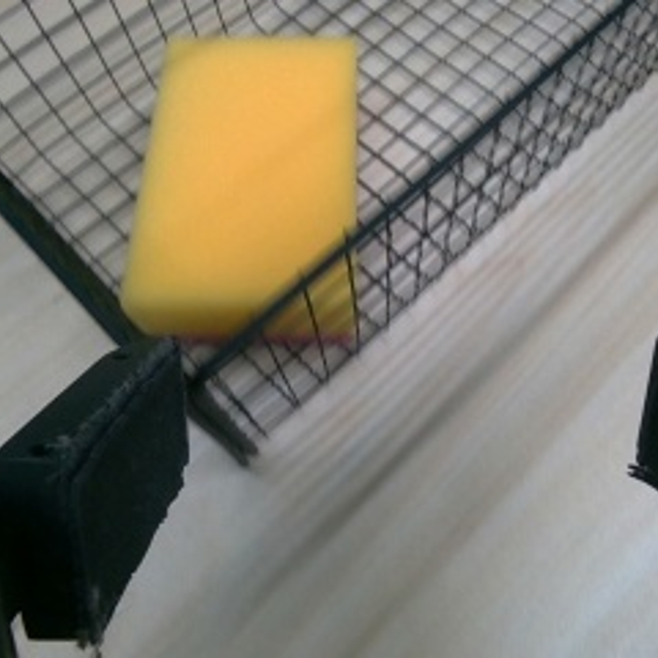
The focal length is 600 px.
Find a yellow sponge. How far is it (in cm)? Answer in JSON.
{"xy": [248, 206], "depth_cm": 18.3}
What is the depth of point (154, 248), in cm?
17.9
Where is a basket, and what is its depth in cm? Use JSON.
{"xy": [492, 78], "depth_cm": 24.2}
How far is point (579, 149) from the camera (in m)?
0.229
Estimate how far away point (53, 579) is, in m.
0.065
